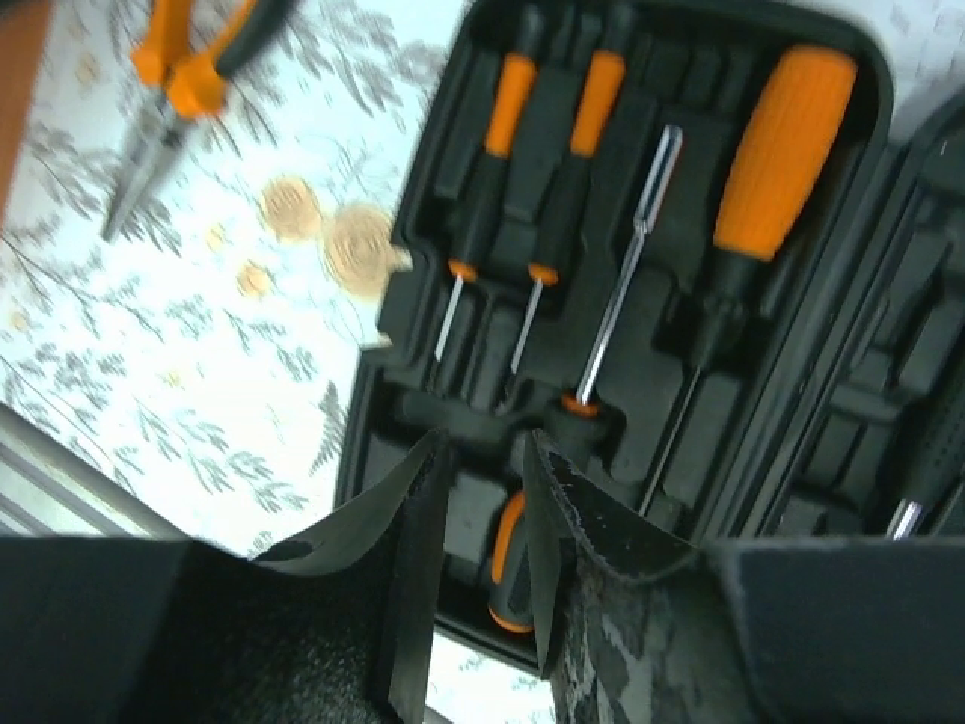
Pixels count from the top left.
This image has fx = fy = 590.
Sorting detections by x descending, would the case at x=825, y=383 come after or before an object sitting exactly at the image centre?
1. before
2. after
Answer:
1
Rotate the picture so its left edge becomes the top. Is the fat orange handle at x=799, y=113 now below or above the thick orange handle at x=166, y=46?
1. below
2. above
Answer:
1
Suppose the picture is rotated 360 degrees. Which side of the gripper would the thick orange handle at x=166, y=46 then be on, right or left?
1. right
2. left
Answer:
2
